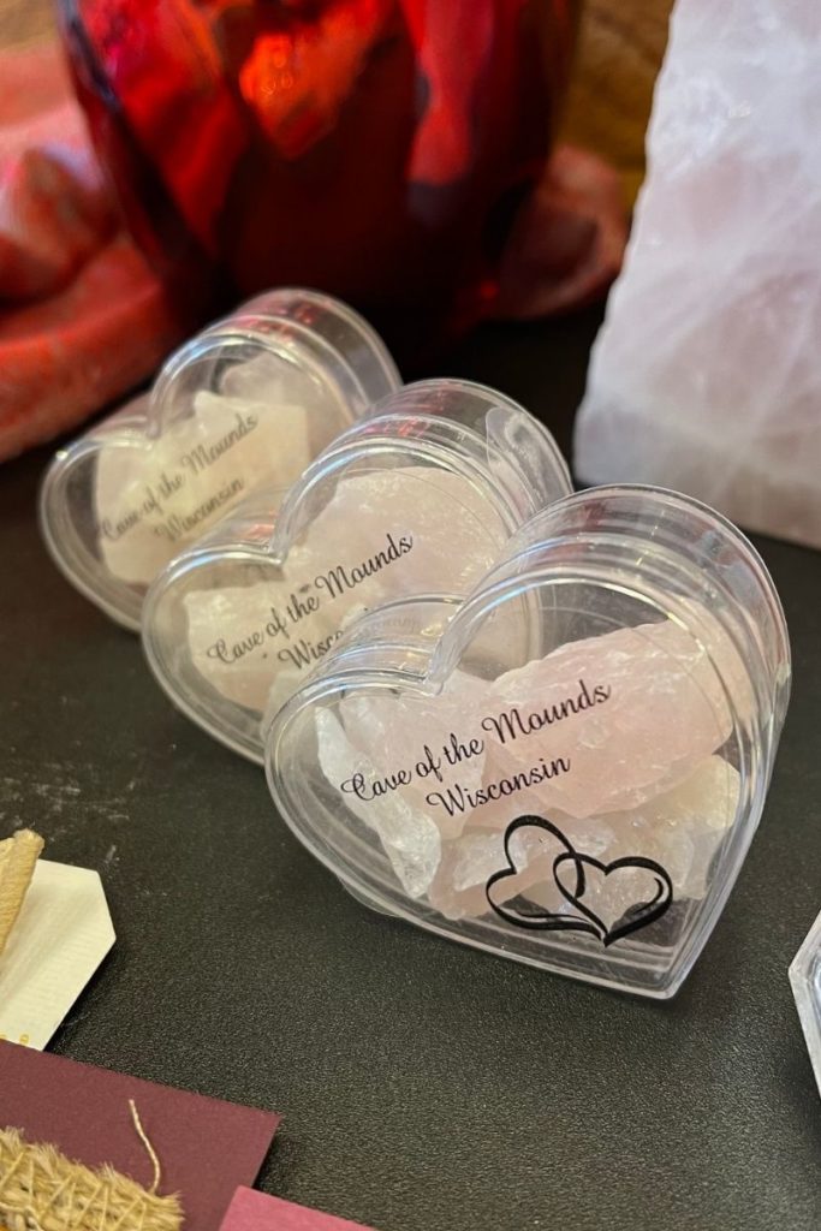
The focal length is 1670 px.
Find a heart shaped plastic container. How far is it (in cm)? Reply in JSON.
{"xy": [554, 742], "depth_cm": 20.0}
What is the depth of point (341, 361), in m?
0.259
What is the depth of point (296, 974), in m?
0.220
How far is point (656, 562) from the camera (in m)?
0.193
